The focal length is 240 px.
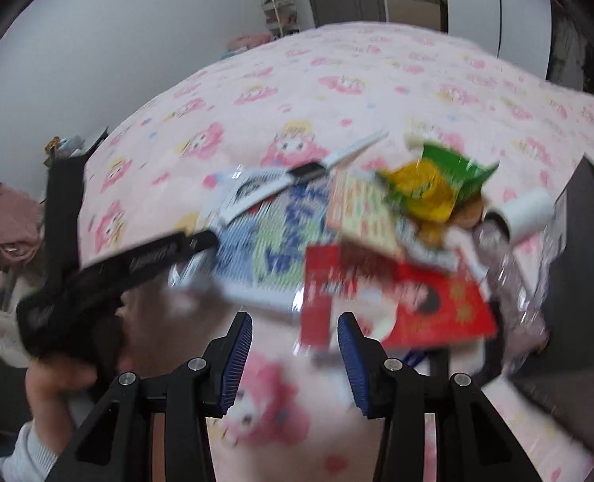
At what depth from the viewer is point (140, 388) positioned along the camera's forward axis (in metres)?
0.058

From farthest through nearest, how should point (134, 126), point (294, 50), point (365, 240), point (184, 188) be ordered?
1. point (294, 50)
2. point (134, 126)
3. point (184, 188)
4. point (365, 240)

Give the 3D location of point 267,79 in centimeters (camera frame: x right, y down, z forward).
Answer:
(-6.2, -35.9, 45.3)

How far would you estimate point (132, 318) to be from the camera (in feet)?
0.650

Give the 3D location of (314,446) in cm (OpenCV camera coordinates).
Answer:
(1.3, 14.5, 12.7)

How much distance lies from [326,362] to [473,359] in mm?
124

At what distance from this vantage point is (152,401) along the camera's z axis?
5.7cm

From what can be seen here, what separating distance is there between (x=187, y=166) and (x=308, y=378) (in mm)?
311

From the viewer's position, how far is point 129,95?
1.279 m

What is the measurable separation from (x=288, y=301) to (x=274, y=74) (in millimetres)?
525

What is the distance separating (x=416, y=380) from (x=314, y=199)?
19.2 centimetres

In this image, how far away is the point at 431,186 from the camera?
0.629 feet

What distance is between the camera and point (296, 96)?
0.376m

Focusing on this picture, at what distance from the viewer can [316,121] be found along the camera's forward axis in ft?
1.055

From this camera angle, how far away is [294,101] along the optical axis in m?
0.367

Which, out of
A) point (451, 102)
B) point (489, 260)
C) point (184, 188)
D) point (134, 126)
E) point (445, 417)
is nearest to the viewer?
point (445, 417)

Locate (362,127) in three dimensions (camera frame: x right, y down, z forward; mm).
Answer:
(91, -158, 303)

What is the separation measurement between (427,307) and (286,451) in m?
0.144

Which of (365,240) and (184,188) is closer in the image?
(365,240)

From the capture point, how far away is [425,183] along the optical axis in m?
0.196

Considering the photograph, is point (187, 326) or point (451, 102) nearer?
point (187, 326)

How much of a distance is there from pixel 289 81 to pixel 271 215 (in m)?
0.367

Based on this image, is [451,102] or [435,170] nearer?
[435,170]
